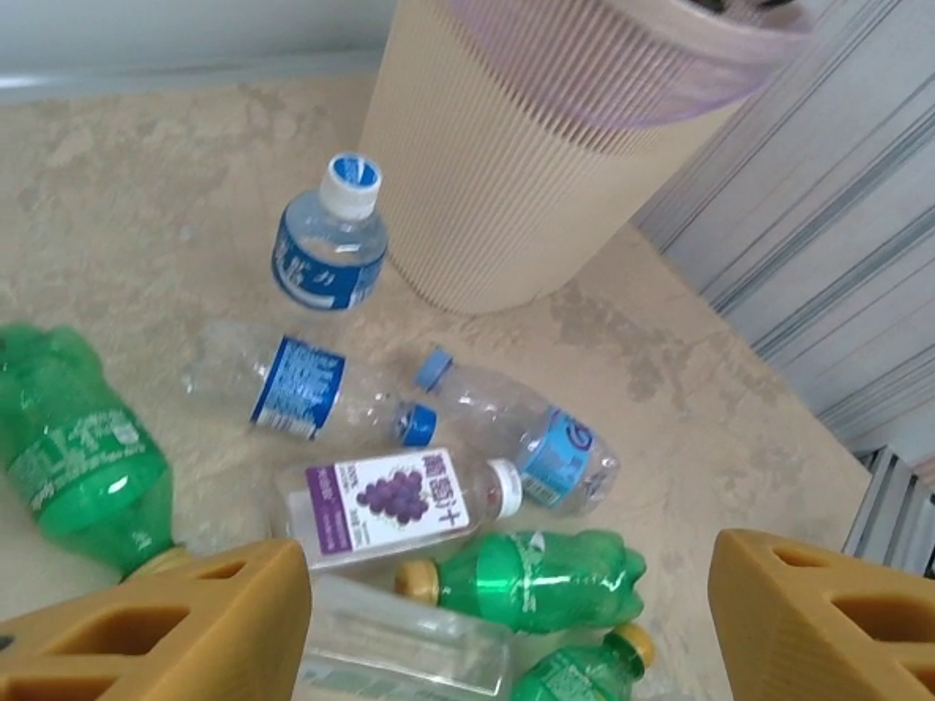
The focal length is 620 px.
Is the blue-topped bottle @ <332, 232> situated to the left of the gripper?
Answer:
Yes
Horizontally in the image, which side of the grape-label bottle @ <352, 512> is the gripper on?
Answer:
Right
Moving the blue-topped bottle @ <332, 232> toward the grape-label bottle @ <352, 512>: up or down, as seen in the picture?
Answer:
Down
